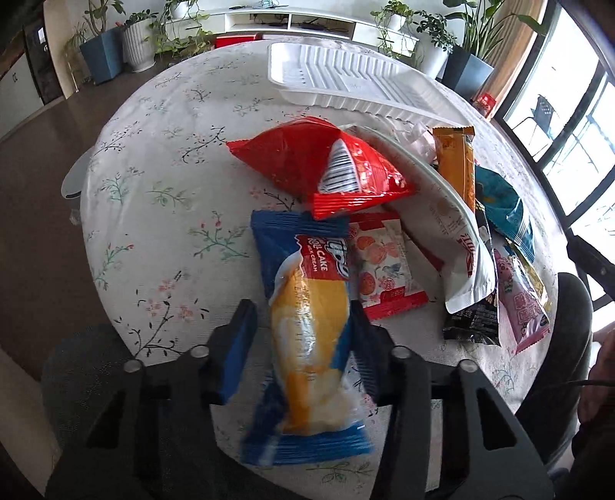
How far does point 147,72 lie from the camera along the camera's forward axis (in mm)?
1246

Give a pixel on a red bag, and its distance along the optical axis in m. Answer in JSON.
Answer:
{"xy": [323, 169], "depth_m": 0.117}

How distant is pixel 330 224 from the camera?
0.126 m

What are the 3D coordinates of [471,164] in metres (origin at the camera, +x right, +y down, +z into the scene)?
(0.141, -0.067, 0.148)

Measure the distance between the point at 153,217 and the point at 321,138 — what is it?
126mm

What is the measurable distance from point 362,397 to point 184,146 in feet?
0.772

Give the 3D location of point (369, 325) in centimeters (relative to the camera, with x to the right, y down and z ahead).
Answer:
(3.0, 3.4, 9.6)

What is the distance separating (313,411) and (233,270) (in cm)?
9.0

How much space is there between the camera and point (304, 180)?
13.8cm

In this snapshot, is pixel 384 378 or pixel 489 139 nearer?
pixel 384 378

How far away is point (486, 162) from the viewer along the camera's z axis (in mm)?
248

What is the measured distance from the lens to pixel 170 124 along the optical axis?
0.656 ft

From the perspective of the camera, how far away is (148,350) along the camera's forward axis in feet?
0.343

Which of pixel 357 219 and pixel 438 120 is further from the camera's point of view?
pixel 438 120

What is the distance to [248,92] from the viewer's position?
0.787 feet

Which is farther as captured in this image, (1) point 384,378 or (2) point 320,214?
(2) point 320,214

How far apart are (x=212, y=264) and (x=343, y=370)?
0.310 ft

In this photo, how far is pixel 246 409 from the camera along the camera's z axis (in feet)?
0.326

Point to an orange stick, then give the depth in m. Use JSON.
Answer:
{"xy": [456, 162], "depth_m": 0.152}

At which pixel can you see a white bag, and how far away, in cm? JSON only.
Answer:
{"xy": [458, 230], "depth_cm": 11.1}

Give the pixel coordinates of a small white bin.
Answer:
[74,181]
